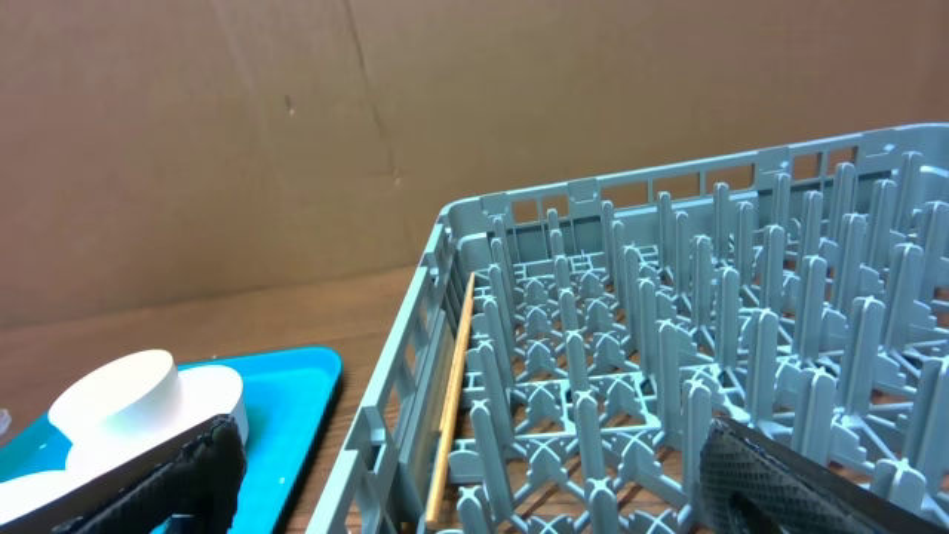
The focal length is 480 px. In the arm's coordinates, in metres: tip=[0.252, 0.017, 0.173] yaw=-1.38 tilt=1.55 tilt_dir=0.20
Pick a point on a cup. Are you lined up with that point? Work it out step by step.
Cup: pixel (134, 401)
Going straight down, the gripper lands: below the image
Error right in the image ≈ -0.247 m
Error up in the image ≈ 0.170 m
Image right, in the arm's axes = (cos(yaw), sin(yaw)) = (cos(-1.38), sin(-1.38)) = (0.190, -0.982)
Image up, in the arm's axes = (-sin(yaw), cos(yaw)) = (0.982, 0.190)
Move = error right × image right + error up × image up = -0.247 × (0.190, -0.982) + 0.170 × (0.982, 0.190) = (0.120, 0.275) m
Goal = tip + move = (0.252, 0.017) + (0.120, 0.275) = (0.372, 0.292) m
Length of the move = √(0.120² + 0.275²) = 0.300 m
Lined up (within 0.02 m)? 0.300 ≥ 0.02, so no
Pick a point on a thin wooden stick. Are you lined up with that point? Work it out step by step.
Thin wooden stick: pixel (451, 387)
Going straight down, the gripper lands: below the image
Error right in the image ≈ -0.049 m
Error up in the image ≈ 0.212 m
Image right, in the arm's axes = (cos(yaw), sin(yaw)) = (cos(-1.38), sin(-1.38)) = (0.190, -0.982)
Image up, in the arm's axes = (-sin(yaw), cos(yaw)) = (0.982, 0.190)
Move = error right × image right + error up × image up = -0.049 × (0.190, -0.982) + 0.212 × (0.982, 0.190) = (0.199, 0.088) m
Goal = tip + move = (0.252, 0.017) + (0.199, 0.088) = (0.451, 0.105) m
Length of the move = √(0.199² + 0.088²) = 0.218 m
Lined up (within 0.02 m)? 0.218 ≥ 0.02, so no
